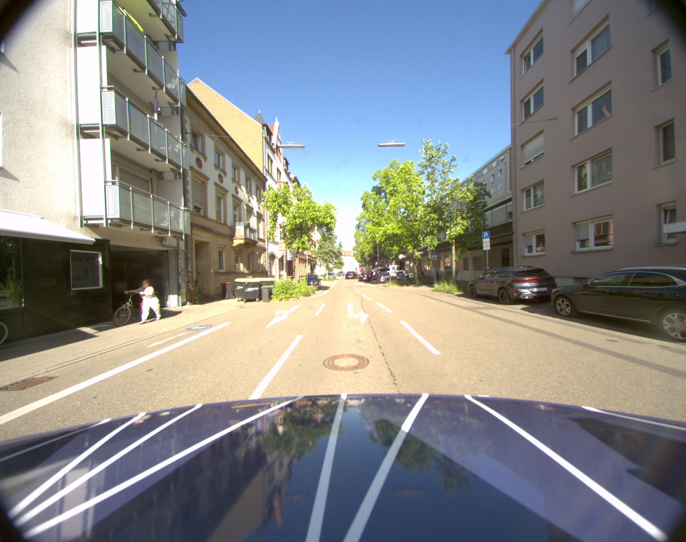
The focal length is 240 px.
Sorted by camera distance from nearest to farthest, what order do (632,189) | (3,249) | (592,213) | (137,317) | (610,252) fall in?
(3,249)
(137,317)
(632,189)
(610,252)
(592,213)

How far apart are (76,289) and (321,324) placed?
7615 mm

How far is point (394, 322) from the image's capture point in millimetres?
7740

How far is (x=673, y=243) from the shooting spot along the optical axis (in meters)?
8.29

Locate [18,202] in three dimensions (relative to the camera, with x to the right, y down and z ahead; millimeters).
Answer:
(-8177, -1787, 6054)

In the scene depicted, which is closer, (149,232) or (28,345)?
(28,345)

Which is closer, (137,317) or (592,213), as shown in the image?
(137,317)

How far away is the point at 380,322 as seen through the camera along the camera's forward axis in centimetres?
785

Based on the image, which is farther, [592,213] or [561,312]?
[592,213]

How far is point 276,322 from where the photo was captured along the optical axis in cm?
847

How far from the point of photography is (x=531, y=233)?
1436 centimetres

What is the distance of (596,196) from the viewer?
10542 mm

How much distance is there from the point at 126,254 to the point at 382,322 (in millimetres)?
12600

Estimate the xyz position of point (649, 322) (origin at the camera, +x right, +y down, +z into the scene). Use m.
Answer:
(6.70, 1.07, 5.29)

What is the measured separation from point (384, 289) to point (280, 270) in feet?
44.1

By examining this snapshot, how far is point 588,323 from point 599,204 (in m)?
6.75

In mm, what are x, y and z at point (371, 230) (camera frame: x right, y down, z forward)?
(3944, -6403, 35589)

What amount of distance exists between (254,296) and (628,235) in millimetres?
17036

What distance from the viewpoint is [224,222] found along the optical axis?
1631 centimetres

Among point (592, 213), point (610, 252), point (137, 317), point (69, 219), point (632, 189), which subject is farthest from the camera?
point (592, 213)

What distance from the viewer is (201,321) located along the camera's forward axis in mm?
9269

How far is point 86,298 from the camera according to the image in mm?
7582

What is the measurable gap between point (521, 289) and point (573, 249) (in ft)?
16.8
